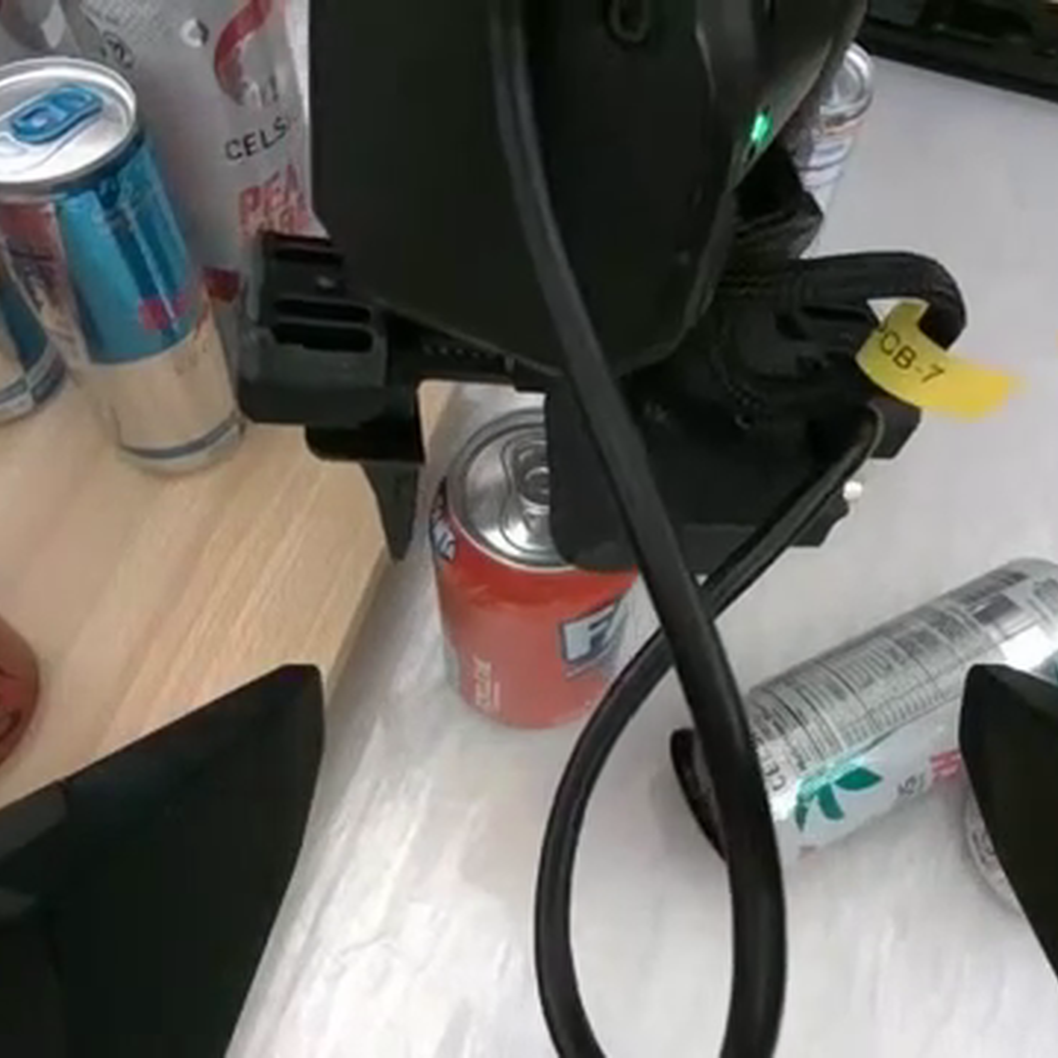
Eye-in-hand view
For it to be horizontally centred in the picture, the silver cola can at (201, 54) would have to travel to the right.
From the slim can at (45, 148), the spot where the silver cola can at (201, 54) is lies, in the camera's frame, 3 centimetres right, 4 centimetres up and 2 centimetres forward.
